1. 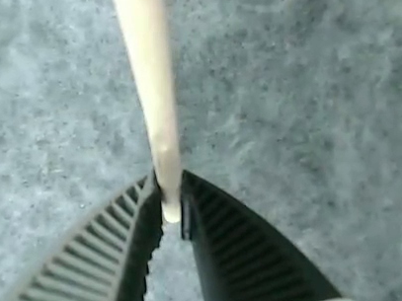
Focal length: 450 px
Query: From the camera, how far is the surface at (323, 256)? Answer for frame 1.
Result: 0.137 m.
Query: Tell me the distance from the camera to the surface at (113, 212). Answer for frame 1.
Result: 0.105 m.
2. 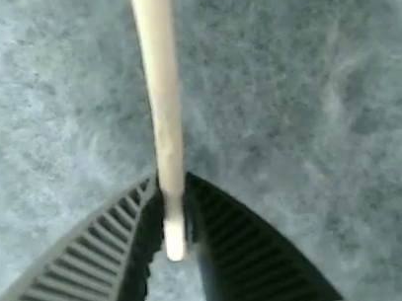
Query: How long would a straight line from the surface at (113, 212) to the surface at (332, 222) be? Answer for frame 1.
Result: 0.065 m.
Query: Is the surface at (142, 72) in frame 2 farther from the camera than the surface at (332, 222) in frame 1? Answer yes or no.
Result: No.
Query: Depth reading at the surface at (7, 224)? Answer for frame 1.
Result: 0.138 m.
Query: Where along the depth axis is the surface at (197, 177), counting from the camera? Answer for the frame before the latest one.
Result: 0.116 m.
